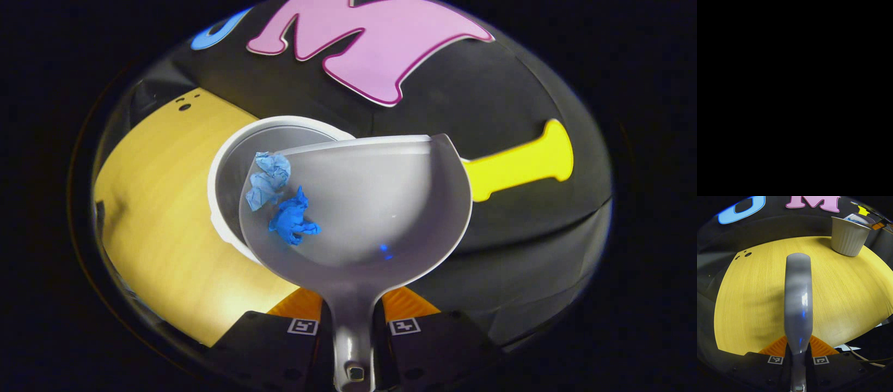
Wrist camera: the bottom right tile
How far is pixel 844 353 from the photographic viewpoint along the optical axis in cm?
6.1

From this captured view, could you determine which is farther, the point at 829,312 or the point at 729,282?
the point at 729,282

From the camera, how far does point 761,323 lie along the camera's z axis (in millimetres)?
257

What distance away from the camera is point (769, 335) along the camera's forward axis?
235 millimetres

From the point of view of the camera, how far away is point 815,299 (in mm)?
284

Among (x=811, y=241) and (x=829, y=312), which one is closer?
(x=829, y=312)

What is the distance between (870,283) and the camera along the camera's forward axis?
289 mm

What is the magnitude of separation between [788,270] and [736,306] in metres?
0.312

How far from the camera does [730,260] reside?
532mm

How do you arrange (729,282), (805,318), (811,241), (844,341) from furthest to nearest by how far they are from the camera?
(811,241) > (729,282) > (844,341) > (805,318)

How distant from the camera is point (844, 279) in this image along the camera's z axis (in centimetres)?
31.3

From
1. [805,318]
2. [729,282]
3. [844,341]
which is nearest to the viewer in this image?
[805,318]

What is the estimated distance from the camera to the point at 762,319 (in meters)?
0.264

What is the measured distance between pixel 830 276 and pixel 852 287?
10.4 centimetres

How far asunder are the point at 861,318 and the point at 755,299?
39.7 centimetres

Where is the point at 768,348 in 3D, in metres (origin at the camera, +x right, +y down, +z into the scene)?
(-0.036, 0.081, 0.090)

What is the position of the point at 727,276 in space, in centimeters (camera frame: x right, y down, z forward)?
(-42.5, -12.9, 41.9)

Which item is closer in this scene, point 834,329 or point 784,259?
point 834,329

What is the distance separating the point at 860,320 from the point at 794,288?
26.9 cm

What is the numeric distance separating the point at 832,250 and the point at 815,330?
1.618 feet

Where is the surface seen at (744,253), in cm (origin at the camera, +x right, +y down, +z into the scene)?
(-40.5, -36.7, 53.7)

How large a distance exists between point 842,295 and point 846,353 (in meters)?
0.255

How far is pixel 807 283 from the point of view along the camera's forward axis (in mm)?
118
